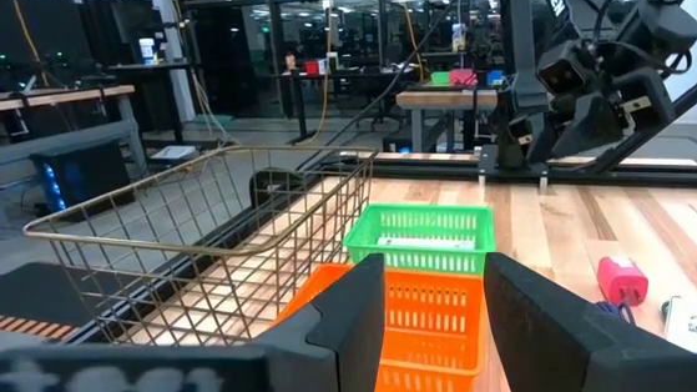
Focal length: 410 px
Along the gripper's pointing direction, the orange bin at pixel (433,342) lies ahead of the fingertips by 7 inches.
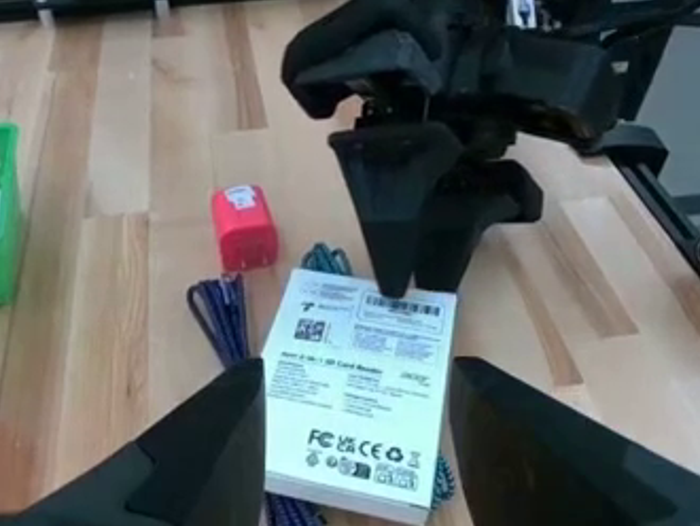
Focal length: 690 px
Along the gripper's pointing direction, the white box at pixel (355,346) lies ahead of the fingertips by 7 inches.
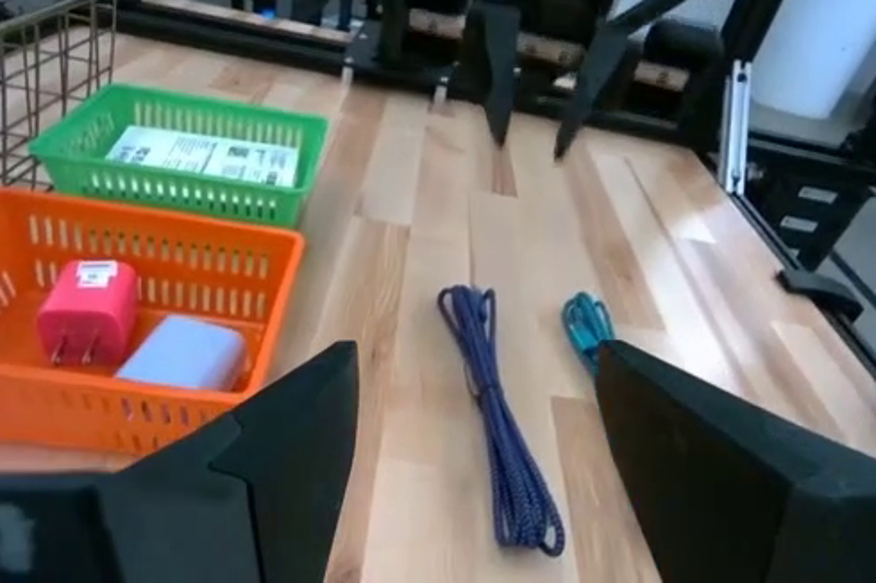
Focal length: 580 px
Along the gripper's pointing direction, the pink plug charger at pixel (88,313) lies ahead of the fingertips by 5 inches.
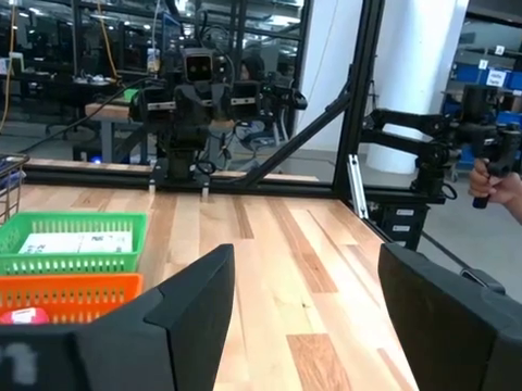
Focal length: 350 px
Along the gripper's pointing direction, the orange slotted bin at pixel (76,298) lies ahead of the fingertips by 7 inches.
